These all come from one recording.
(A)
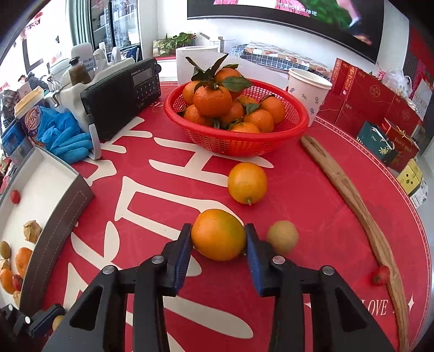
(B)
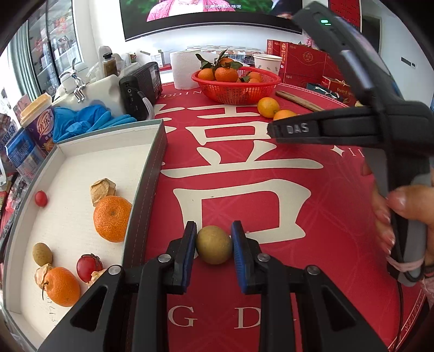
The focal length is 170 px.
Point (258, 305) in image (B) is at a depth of 0.089 m.
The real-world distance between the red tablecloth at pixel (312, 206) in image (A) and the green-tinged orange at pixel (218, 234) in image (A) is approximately 0.105 m.
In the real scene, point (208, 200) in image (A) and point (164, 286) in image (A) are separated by 0.092 m, point to point.
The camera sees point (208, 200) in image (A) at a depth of 0.148 m.
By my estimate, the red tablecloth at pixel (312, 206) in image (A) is 0.146 m from the camera.
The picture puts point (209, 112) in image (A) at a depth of 0.156 m.
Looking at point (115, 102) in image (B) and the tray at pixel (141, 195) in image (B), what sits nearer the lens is the tray at pixel (141, 195) in image (B).
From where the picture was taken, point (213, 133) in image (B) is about 0.213 m away.
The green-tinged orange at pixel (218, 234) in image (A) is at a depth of 0.097 m.
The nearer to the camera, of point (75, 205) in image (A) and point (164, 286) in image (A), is point (164, 286) in image (A).
